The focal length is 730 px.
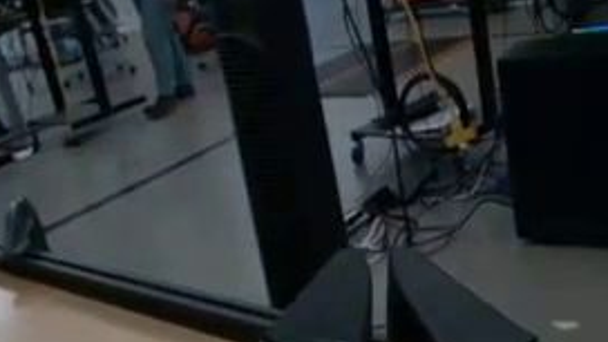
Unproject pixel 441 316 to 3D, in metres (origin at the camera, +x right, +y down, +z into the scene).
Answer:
(0.015, 0.016, 0.081)

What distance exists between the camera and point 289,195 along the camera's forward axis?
1.118 metres

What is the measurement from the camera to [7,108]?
469.7 centimetres

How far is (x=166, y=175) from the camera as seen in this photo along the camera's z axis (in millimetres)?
3503

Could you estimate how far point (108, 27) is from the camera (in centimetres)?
472.0

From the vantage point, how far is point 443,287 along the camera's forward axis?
0.090m

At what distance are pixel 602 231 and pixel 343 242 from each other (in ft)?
4.043

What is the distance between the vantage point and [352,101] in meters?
3.923

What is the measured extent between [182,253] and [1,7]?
2.772 metres

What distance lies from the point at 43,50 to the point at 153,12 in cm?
74.3

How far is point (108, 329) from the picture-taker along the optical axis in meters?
0.513

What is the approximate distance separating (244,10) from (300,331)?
3.179 feet

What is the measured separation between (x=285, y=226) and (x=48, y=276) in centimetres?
57.9

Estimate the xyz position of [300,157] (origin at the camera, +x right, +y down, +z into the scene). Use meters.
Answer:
(-0.005, -0.021, 1.106)

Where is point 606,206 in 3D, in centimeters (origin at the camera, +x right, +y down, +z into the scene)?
(87.3, 10.2, 209.8)

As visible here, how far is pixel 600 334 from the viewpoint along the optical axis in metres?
1.768

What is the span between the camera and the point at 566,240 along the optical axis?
2.194 meters
